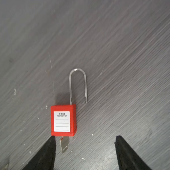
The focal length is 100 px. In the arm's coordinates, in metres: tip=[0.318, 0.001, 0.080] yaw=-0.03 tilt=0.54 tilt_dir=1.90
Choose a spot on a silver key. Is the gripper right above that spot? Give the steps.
Silver key: at (64, 145)
Spot straight below the gripper: (94, 118)
Offset right in the image: about -0.055 m
Offset up in the image: about -0.047 m
Image right, in the arm's axes = (cos(yaw), sin(yaw)) = (cos(-0.03), sin(-0.03)) = (1.000, -0.030)
Image up, in the arm's axes = (-sin(yaw), cos(yaw)) = (0.030, 1.000)
Move = offset right * image right + offset up * image up = -0.055 * (1.000, -0.030) + (-0.047) * (0.030, 1.000) = (-0.056, -0.045) m
Goal = tip + move = (0.318, 0.001) + (-0.056, -0.045) = (0.262, -0.044) m
Distance to move = sqrt((-0.056)^2 + (-0.045)^2) = 0.072 m
Lined up (within 0.02 m)? 0.072 >= 0.02, so no
